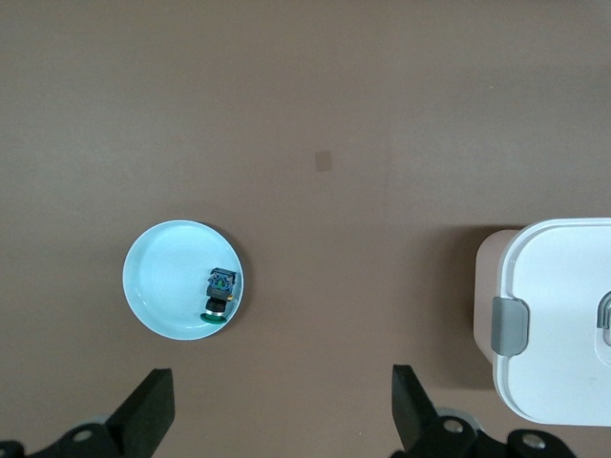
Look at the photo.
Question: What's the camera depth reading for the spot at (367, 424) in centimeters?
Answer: 58.4 centimetres

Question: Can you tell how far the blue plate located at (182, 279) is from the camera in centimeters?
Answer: 57.1 centimetres

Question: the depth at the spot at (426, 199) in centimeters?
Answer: 54.7 centimetres

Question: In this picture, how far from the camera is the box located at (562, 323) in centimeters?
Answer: 40.4 centimetres

